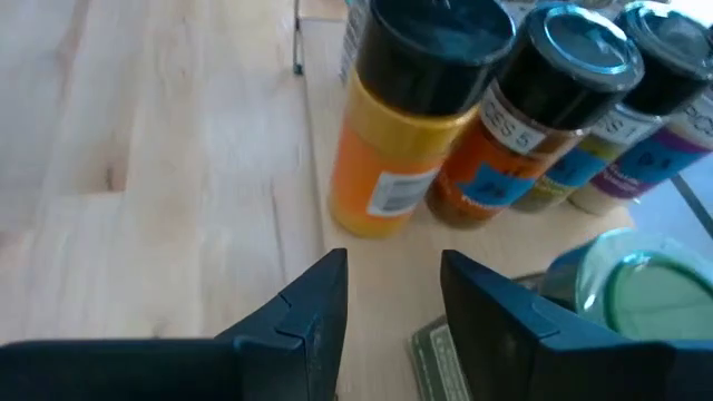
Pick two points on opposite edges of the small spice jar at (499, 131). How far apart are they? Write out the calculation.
Physical size ≈ 10.8 cm
Edge pixels: (428, 203), (609, 22)
Apparent size = √((609 − 428)² + (203 − 22)²) = 256 px
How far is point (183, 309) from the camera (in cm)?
19.4
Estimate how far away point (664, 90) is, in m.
0.132
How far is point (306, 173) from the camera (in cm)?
25.2
